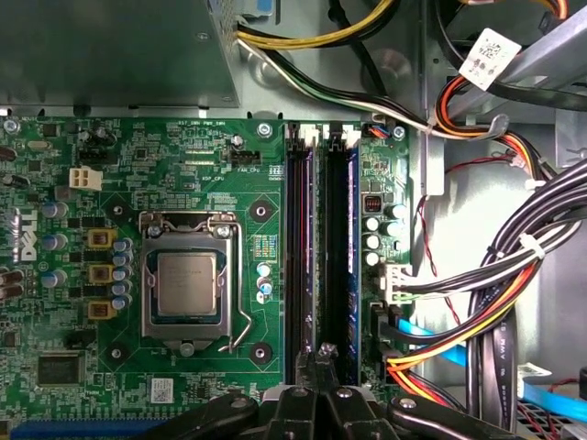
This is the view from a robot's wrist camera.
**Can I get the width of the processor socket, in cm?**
Around 3.0 cm.

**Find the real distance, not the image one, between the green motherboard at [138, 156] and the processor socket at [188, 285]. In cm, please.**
Around 7.3 cm.

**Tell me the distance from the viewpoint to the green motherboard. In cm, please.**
Around 19.1 cm.

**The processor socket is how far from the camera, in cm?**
Around 18.6 cm.

